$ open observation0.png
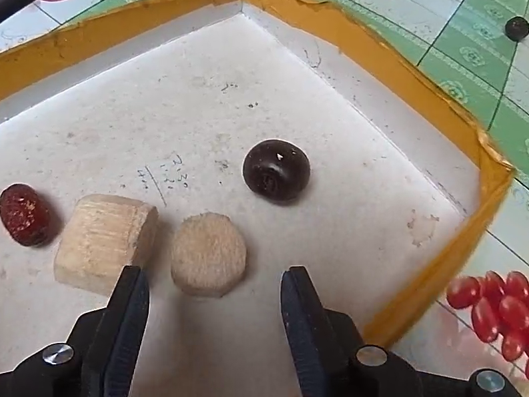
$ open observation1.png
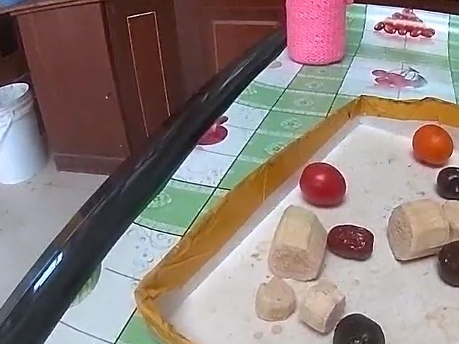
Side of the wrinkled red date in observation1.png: right.
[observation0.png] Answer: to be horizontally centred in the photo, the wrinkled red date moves right.
